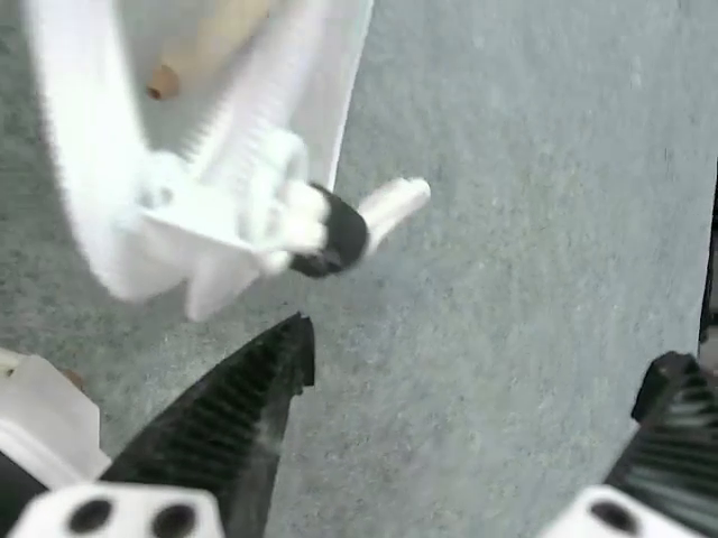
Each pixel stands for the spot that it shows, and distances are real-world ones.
Going straight from the spot at (195, 519) to the spot at (622, 348) covers 42.1 cm.
Comparing the spot at (427, 501) with the spot at (673, 299), the nearer to the camera is the spot at (427, 501).
The image puts the spot at (533, 122) at a depth of 34.1 cm.
When the spot at (662, 107) and the spot at (195, 519) are compared by distance to the camera, the closer is the spot at (195, 519).
